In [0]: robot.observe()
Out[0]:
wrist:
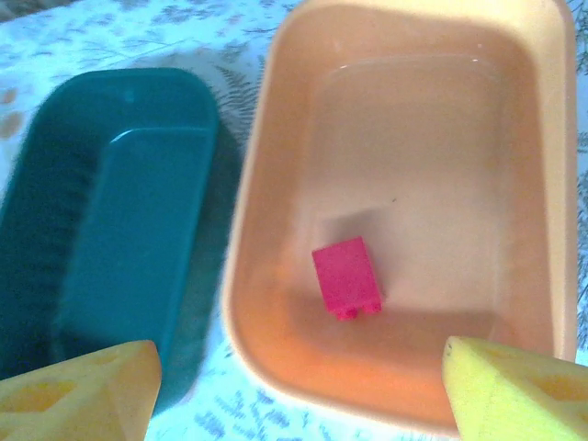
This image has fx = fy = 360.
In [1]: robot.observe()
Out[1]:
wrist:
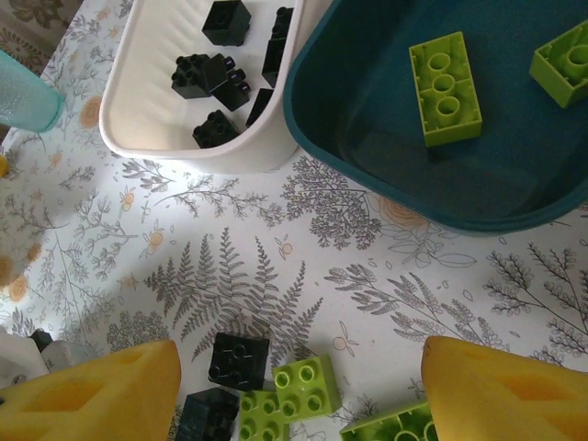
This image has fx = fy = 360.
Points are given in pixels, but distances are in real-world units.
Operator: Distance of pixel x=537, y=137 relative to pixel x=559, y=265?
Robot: 7 cm
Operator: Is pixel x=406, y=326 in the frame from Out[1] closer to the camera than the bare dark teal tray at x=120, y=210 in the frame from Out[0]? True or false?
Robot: true
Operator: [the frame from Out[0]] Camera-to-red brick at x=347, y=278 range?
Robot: 21 cm
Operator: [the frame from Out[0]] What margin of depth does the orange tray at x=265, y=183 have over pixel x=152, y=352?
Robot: 13 cm
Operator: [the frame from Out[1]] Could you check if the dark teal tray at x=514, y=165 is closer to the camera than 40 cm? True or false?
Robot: true
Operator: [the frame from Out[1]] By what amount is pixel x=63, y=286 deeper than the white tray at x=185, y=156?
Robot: 11 cm
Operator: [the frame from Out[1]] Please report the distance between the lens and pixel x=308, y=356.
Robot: 23 cm
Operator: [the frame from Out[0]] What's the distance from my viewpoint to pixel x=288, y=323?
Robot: 24 cm
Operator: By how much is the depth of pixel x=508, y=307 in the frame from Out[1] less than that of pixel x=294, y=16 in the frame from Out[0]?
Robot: 3 cm
